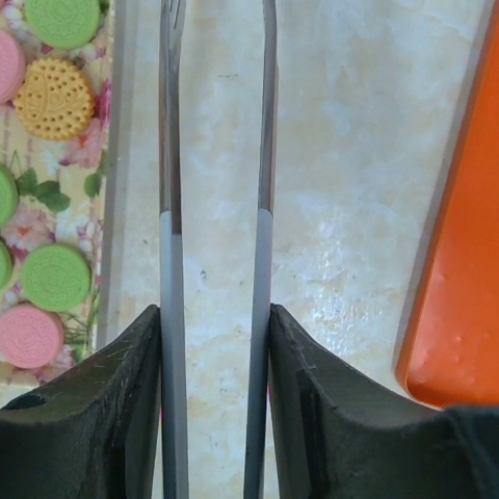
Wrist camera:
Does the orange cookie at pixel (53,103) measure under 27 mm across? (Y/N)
N
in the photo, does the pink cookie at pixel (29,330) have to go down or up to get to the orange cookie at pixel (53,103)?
up
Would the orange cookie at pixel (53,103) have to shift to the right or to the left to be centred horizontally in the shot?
right
